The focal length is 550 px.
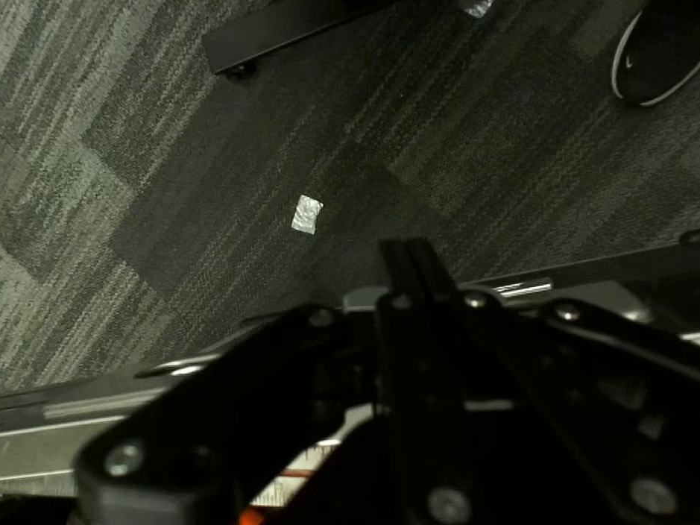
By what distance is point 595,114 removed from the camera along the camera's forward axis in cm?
92.6

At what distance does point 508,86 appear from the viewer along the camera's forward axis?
95.9 centimetres

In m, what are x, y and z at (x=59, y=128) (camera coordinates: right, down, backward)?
(-0.642, -0.296, -1.190)

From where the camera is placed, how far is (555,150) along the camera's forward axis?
94.7 centimetres

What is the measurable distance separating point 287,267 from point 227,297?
0.148 meters

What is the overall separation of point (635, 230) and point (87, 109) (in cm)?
110.4

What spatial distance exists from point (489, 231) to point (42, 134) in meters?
0.986

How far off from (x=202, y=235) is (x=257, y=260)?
132 mm

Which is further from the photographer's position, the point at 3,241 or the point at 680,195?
the point at 3,241

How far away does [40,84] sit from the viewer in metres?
1.193

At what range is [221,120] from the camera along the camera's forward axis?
43.01 inches

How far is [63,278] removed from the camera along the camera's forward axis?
122.3 cm

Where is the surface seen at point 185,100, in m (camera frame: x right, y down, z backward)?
(-0.335, -0.331, -1.107)

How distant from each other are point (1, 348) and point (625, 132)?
1406 millimetres

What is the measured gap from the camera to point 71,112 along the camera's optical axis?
1178 mm

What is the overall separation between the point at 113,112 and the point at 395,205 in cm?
63.8

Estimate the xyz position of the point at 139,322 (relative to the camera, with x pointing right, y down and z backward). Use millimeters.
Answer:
(-461, 132, -1184)

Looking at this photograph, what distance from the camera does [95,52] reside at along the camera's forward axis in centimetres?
115.0

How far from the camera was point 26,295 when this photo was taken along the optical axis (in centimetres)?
125.3
